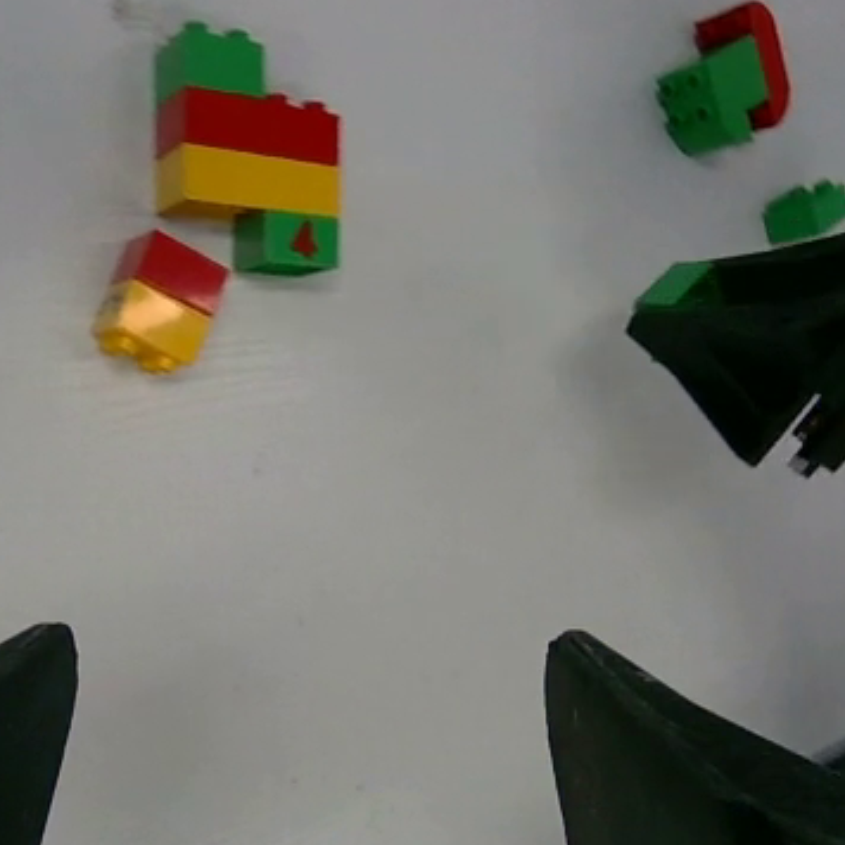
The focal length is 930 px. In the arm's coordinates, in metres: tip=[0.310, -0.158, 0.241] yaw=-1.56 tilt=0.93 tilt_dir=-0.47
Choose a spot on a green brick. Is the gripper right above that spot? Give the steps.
Green brick: at (221, 62)
Going straight down, the gripper lands at: (3, 540)
Offset right in the picture ~ 0.070 m
Offset up in the picture ~ 0.168 m
Picture right, in the arm's axes = (cos(yaw), sin(yaw)) = (cos(-1.56), sin(-1.56)) = (0.011, -1.000)
Picture up, in the arm's axes = (-sin(yaw), cos(yaw)) = (1.000, 0.011)
Move = offset right * picture right + offset up * picture up = 0.070 * (0.011, -1.000) + 0.168 * (1.000, 0.011) = (0.169, -0.068) m
New position = tip + move = (0.310, -0.158) + (0.169, -0.068) = (0.479, -0.226) m
Length of the move = sqrt(0.169**2 + (-0.068)**2) = 0.182 m
Lined up (within 0.02 m)? 0.182 >= 0.02, so no
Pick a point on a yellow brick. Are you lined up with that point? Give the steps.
Yellow brick: at (200, 181)
Going straight down, the gripper lands at: (3, 540)
Offset right in the picture ~ 0.061 m
Offset up in the picture ~ 0.127 m
Picture right, in the arm's axes = (cos(yaw), sin(yaw)) = (cos(-1.56), sin(-1.56)) = (0.011, -1.000)
Picture up, in the arm's axes = (-sin(yaw), cos(yaw)) = (1.000, 0.011)
Move = offset right * picture right + offset up * picture up = 0.061 * (0.011, -1.000) + 0.127 * (1.000, 0.011) = (0.128, -0.060) m
New position = tip + move = (0.310, -0.158) + (0.128, -0.060) = (0.438, -0.218) m
Length of the move = sqrt(0.128**2 + (-0.060)**2) = 0.141 m
Lined up (within 0.02 m)? 0.141 >= 0.02, so no
